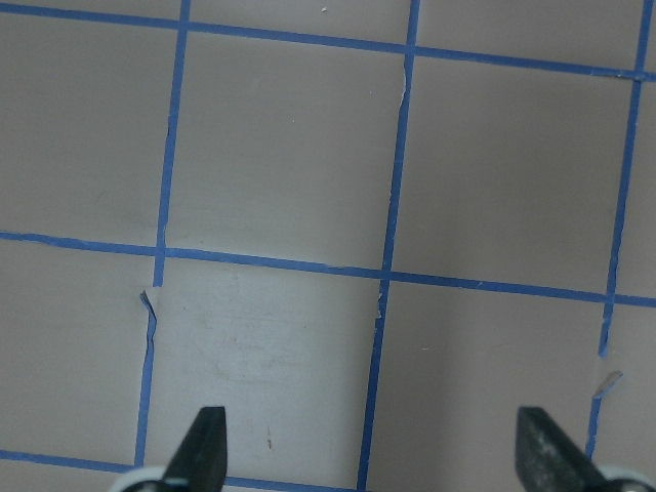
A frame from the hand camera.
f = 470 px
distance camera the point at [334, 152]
about 50.0 centimeters

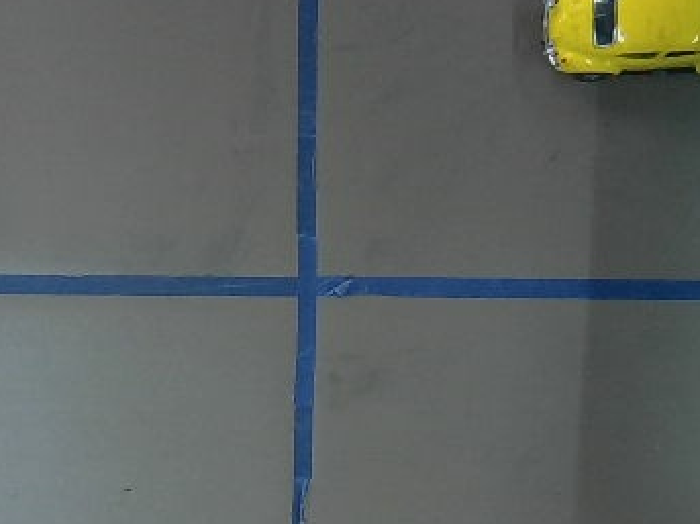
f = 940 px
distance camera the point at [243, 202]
about 48.5 centimeters

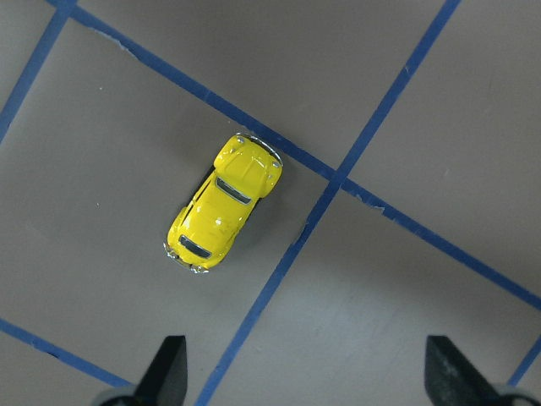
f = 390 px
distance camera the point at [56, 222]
about 29.4 centimeters

